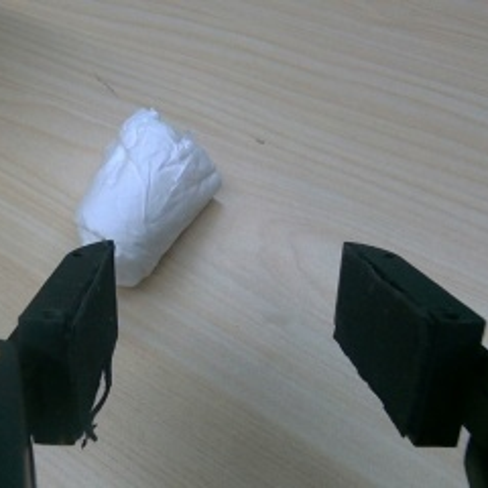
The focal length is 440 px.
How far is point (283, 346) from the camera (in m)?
0.16
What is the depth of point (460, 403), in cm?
6.9
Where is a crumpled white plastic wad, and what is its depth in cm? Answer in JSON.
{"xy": [151, 194], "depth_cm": 15.6}
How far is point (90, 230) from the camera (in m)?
0.16
